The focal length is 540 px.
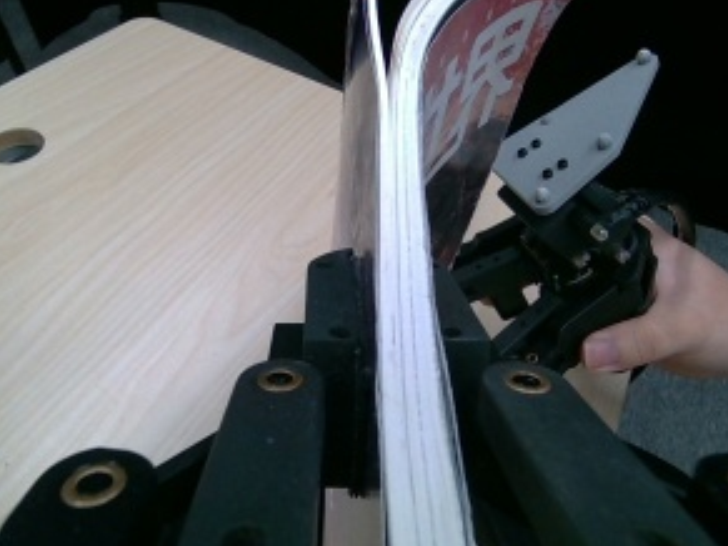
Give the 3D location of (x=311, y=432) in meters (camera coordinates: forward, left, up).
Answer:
(0.063, 0.006, -0.019)

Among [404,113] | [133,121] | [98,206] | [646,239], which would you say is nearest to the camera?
[404,113]

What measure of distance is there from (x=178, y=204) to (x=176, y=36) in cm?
27.2

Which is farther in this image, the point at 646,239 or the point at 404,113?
the point at 646,239

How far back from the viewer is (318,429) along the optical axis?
0.064 metres

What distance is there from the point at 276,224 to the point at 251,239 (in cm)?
2.5

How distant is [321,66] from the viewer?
61.35 inches

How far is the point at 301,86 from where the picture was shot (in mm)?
554

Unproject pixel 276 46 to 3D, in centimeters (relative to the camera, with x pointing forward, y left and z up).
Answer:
(162.6, 26.7, 68.7)

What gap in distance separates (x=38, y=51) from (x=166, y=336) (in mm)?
1196

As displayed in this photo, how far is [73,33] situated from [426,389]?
183.7cm

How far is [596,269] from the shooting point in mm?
251

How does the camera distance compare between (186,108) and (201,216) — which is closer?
(201,216)

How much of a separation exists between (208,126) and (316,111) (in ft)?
0.344

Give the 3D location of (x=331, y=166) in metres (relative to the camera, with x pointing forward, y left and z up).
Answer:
(0.477, 0.029, 0.094)

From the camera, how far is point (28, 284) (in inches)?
14.28

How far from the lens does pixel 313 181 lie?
463 millimetres

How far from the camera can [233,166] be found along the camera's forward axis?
1.520ft

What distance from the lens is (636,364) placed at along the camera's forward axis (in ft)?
0.825

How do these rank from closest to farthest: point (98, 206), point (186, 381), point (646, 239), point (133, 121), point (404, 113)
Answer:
1. point (404, 113)
2. point (646, 239)
3. point (186, 381)
4. point (98, 206)
5. point (133, 121)

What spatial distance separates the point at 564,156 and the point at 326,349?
0.187 metres

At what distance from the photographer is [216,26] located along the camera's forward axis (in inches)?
64.38

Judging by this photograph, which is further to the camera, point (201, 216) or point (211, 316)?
point (201, 216)
